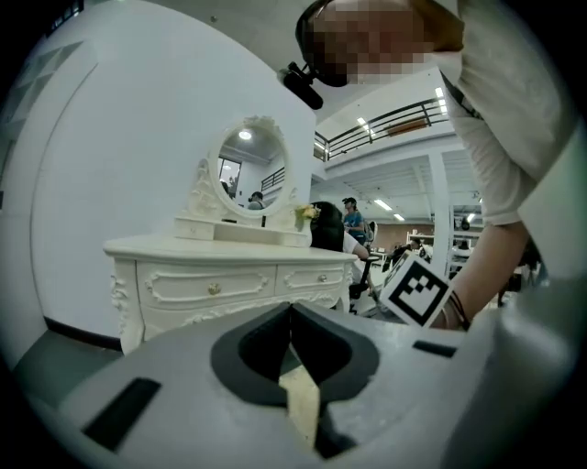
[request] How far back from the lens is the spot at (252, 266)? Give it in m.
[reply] 0.408 m
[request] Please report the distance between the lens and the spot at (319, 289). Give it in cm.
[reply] 57.9 cm
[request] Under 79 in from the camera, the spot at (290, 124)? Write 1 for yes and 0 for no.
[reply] 1
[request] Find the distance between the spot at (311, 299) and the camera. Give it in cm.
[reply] 55.6 cm
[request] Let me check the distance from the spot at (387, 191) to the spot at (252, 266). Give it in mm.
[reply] 4948 mm
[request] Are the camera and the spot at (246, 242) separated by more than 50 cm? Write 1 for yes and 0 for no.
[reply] 1
